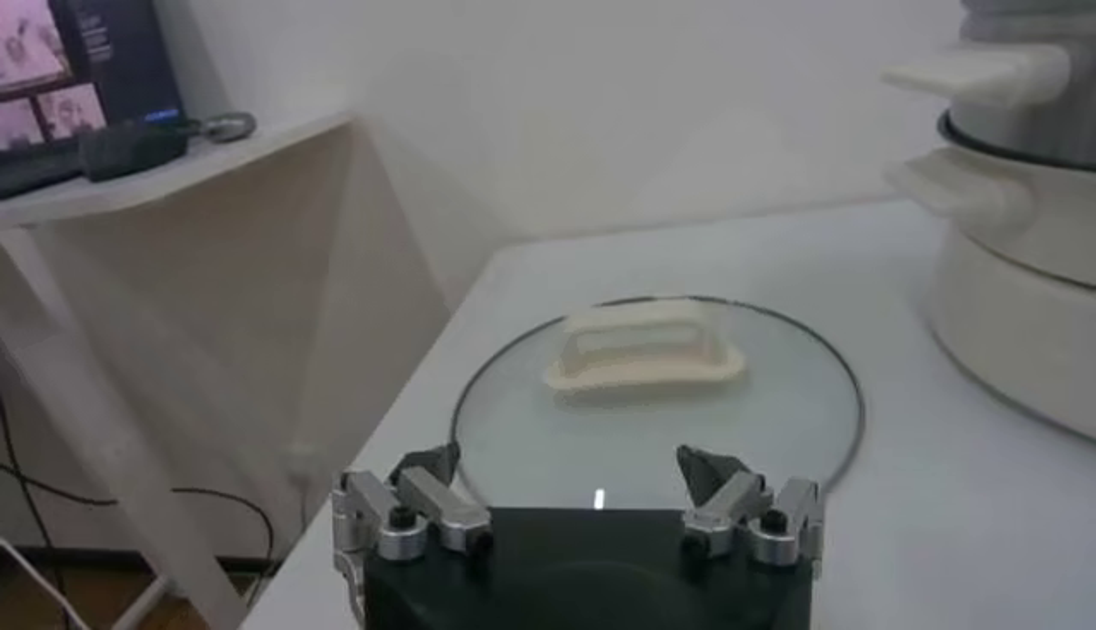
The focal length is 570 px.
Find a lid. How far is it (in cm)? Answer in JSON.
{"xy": [557, 449], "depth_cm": 38.0}
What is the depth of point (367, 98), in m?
0.708
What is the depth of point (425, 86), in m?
0.686
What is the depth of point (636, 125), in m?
0.656
